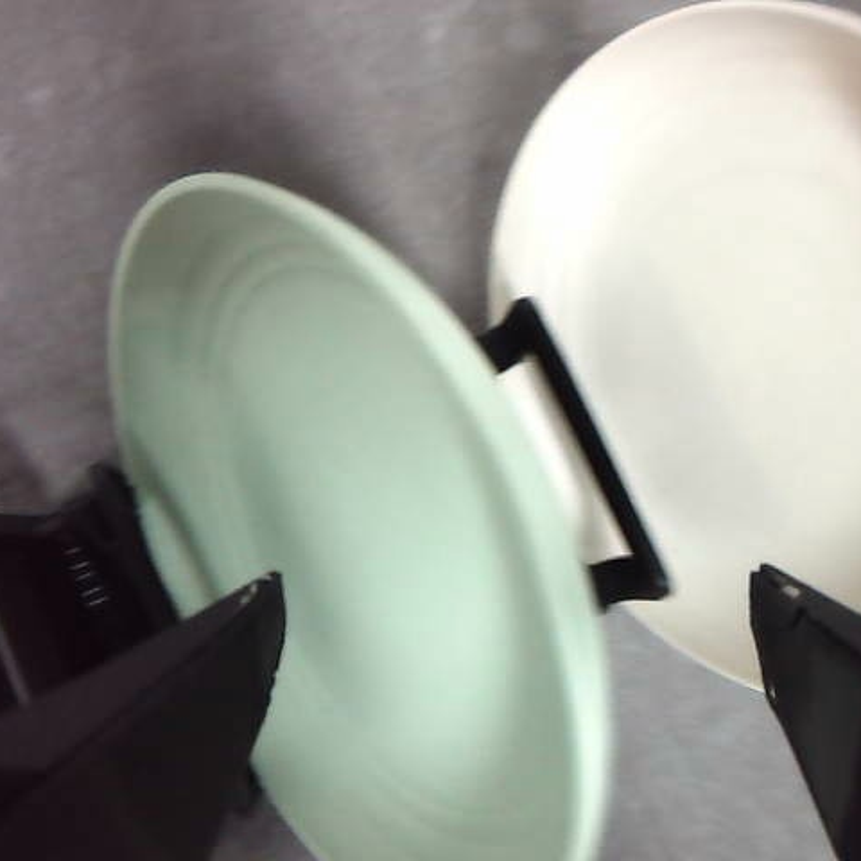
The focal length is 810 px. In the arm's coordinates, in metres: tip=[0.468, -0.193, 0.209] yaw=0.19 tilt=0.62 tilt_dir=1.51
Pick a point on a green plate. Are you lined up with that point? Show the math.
Green plate: at (320, 431)
Spot straight below the gripper: (472, 608)
Gap right in the picture ≈ -0.039 m
Gap up in the picture ≈ 0.049 m
Picture right, in the arm's axes = (cos(yaw), sin(yaw)) = (cos(0.19), sin(0.19)) = (0.982, 0.189)
Picture up, in the arm's axes = (-sin(yaw), cos(yaw)) = (-0.189, 0.982)
Move = gap right × picture right + gap up × picture up = -0.039 × (0.982, 0.189) + 0.049 × (-0.189, 0.982) = (-0.048, 0.041) m
New position = tip + move = (0.468, -0.193) + (-0.048, 0.041) = (0.420, -0.152) m
Distance to move = √((-0.048)² + 0.041²) = 0.063 m
Lined up (within 0.02 m)? 0.063 ≥ 0.02, so no
